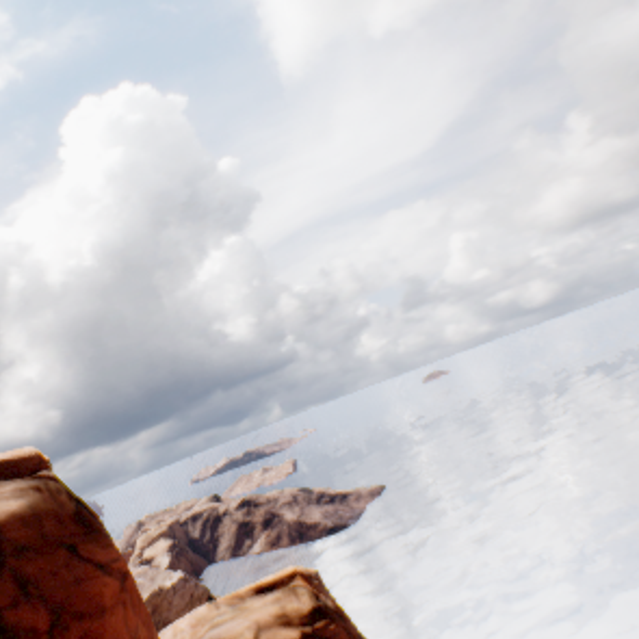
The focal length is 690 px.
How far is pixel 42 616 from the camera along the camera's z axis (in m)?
10.5

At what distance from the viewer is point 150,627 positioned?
1343cm

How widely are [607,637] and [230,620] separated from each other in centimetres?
4313

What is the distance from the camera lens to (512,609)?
72.5 metres

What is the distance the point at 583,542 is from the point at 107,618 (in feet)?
263

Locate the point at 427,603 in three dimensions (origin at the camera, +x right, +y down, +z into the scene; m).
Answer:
(10.18, 30.41, 80.85)

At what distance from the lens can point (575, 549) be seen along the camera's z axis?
82.5 metres

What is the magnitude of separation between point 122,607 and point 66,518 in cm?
224

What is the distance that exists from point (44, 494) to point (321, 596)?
2034 cm

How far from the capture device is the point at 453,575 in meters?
86.7

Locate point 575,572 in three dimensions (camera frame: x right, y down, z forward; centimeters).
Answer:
(2346, 2463, 7631)

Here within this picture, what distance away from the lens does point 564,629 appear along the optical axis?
215 ft

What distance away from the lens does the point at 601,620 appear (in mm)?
65043

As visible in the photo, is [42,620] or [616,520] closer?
[42,620]

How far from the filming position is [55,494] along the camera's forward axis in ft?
46.0

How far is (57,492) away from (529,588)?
231ft

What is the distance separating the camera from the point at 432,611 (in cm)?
7816

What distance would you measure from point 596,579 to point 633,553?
5.70 meters

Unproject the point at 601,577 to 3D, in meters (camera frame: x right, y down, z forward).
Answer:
(24.82, 23.93, 73.45)
